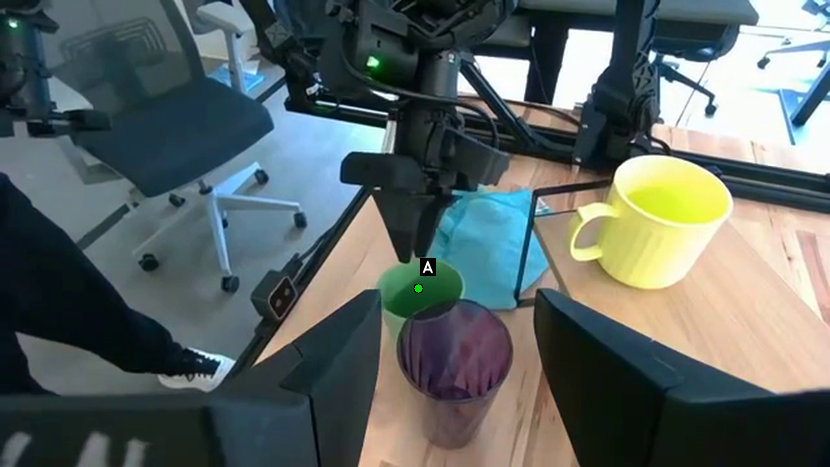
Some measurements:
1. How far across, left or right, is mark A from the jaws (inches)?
0.7 inches left
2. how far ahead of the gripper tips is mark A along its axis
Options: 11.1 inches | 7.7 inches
11.1 inches
